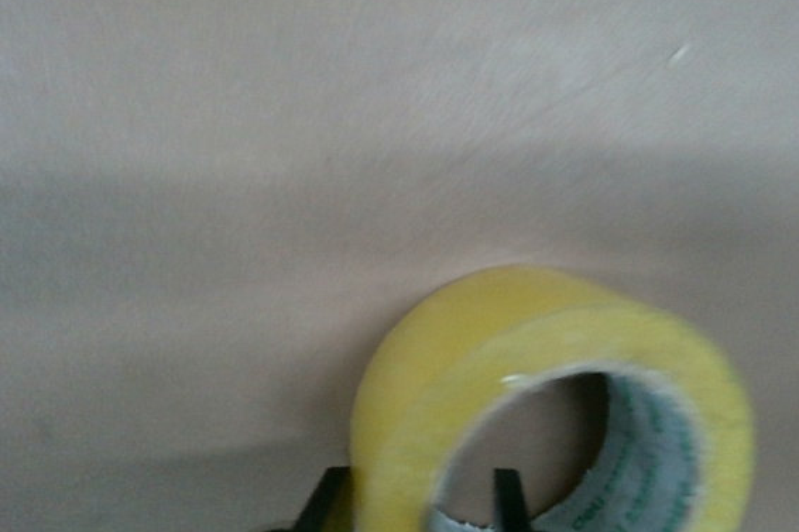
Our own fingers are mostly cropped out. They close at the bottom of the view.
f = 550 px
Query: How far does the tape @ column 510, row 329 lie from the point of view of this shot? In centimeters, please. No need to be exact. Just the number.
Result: 12
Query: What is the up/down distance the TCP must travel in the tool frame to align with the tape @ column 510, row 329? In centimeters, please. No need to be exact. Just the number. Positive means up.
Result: 6
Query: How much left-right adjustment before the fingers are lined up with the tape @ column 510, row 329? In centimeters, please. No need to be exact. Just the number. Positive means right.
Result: 2
